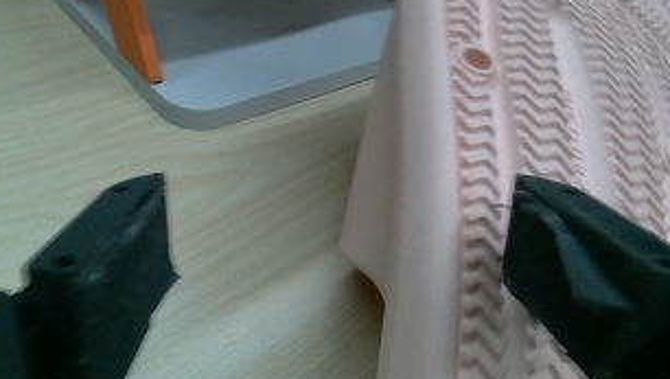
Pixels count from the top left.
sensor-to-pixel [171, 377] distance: 142 mm
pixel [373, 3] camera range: 372 mm
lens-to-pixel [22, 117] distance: 208 mm
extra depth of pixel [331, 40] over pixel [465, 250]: 209 mm
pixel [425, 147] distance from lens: 131 mm
